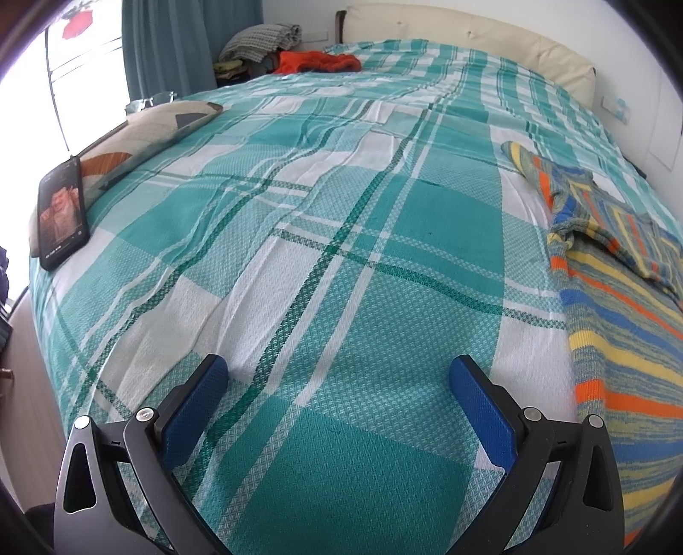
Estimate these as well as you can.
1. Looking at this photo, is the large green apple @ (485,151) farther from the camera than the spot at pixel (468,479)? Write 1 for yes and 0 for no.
no large green apple in view
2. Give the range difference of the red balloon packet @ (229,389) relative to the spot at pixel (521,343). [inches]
not in this picture
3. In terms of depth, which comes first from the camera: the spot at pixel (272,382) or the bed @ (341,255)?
the spot at pixel (272,382)
